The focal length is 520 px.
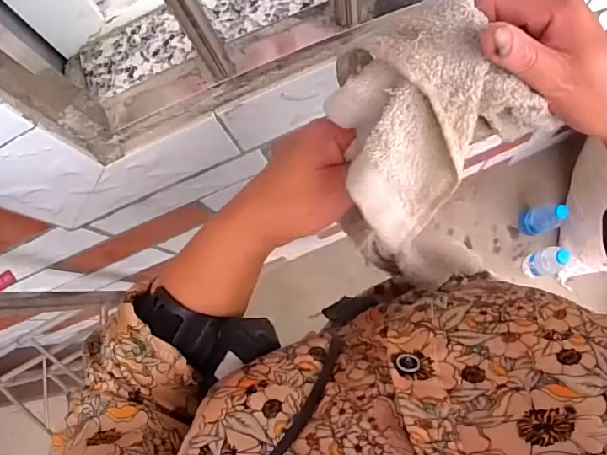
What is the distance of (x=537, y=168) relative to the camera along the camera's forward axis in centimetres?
131.6

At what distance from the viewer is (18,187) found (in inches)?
14.65

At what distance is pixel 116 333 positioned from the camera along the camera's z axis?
32.7 cm

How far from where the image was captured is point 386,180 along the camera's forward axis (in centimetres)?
26.3

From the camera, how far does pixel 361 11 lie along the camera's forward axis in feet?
1.248

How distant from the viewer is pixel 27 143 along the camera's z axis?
0.318 meters

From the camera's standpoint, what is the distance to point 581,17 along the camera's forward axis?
21.6 cm

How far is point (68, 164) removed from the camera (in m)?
0.376

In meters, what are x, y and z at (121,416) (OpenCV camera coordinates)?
(-0.117, 0.123, 0.304)

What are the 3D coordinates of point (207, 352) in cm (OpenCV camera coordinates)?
(-6.2, 8.2, 32.7)

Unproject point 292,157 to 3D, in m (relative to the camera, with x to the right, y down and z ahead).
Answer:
(-0.006, -0.041, 0.303)

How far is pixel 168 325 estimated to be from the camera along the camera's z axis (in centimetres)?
31.5
